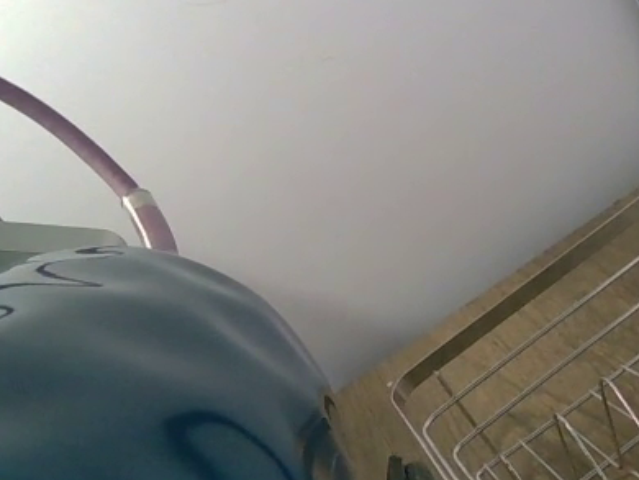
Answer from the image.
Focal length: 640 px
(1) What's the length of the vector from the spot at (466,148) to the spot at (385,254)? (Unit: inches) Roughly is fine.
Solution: ~6 in.
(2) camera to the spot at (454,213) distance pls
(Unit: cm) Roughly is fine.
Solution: ~74 cm.
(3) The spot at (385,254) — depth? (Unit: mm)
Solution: ~747 mm.
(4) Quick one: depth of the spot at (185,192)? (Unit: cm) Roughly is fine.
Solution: ~71 cm.
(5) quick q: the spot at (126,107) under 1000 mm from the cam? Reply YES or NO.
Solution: YES.
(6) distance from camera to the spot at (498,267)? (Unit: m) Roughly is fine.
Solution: ~0.76 m.
